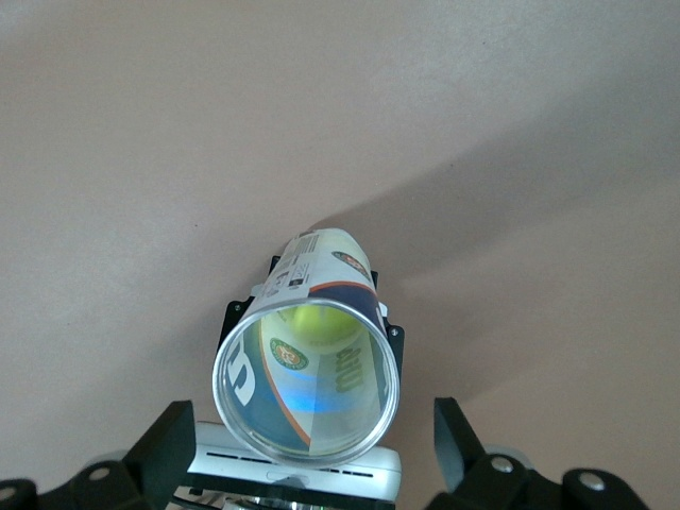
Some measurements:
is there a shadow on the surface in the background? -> Yes, there is.
Depth to the can at pixel (x=306, y=389), please. Give it in centimetres. Number only. -> 20.4
Verify: the spot at (x=274, y=75) has smaller depth from the camera than the spot at (x=373, y=330). Yes or no? -> no
For this photo, is the spot at (x=532, y=463) or the spot at (x=251, y=209) closer to the camera? -> spot at (x=251, y=209)
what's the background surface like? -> Plain, smooth, beige-grey surface
Report the point-to-point distance between the spot at (x=210, y=191) and the can at pixel (x=306, y=389). Give it in centimetres. Number only. -> 21.6
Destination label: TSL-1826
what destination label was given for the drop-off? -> The destination label is TSL-1826.
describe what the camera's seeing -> A clear tube with a printed label and a yellow-green ball inside sits on a white and black device, with dark gripper parts at the lower edges and a plain beige surface behind.
